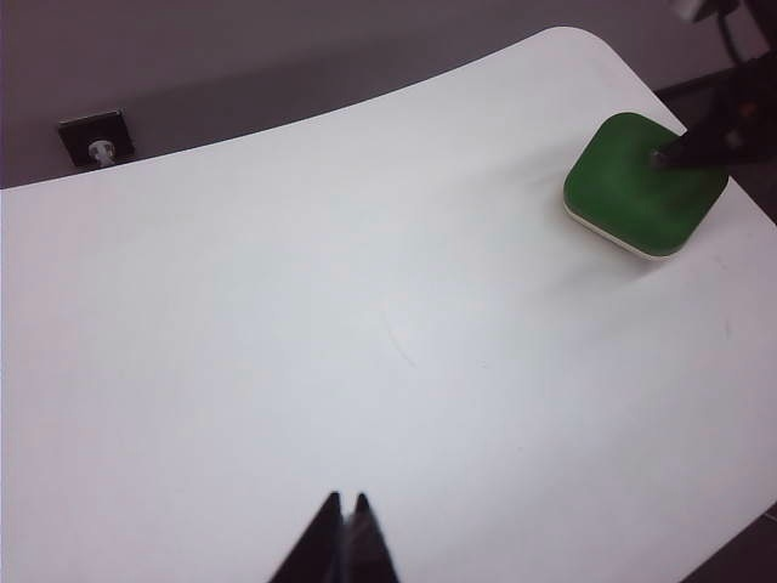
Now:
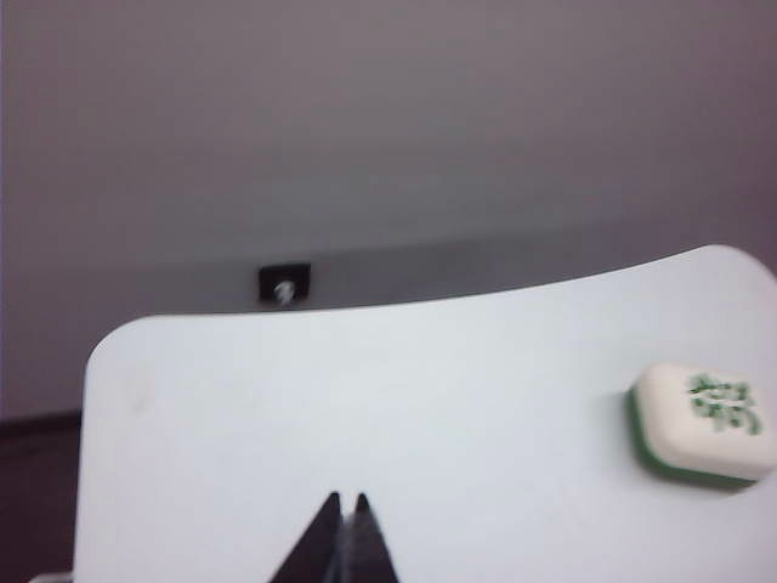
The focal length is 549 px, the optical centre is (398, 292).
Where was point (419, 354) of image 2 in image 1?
[214, 207]
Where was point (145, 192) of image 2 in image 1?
out of view
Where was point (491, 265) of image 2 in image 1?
[344, 85]
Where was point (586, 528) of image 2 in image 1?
[409, 363]
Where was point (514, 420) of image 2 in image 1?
[330, 265]
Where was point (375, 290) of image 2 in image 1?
[216, 134]
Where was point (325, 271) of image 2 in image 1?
[144, 117]
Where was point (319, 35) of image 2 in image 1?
out of view
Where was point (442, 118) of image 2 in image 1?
out of view
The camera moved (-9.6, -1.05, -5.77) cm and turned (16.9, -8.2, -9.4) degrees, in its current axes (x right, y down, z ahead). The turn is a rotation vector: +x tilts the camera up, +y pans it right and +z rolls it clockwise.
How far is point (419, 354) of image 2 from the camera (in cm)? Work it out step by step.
In image 1: (214, 207)
Lens distortion: small
Without the rotation = (214, 207) rotated by (-16.9, 8.2, 9.4) degrees = (302, 348)
Shift in x = 302 − 419 = -117 px
Pixels from centre = 302 − 398 = -96 px
Depth = (focal length × move right − pixels from centre × move ahead) / shift = (549 × (-9.6) − (-96) × (-5.77)) / (-117) = (-5270.4 − 553.92) / (-117) = -5824.32 / (-117) = 49.8 cm
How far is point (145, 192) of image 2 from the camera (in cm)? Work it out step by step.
In image 1: out of view, so can't triangulate
Depth ≈ 76.4 cm
